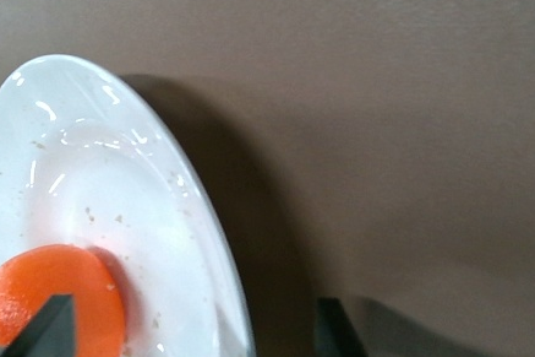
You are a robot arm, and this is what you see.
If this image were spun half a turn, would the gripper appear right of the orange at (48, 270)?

No.

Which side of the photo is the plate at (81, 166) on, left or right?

Left.

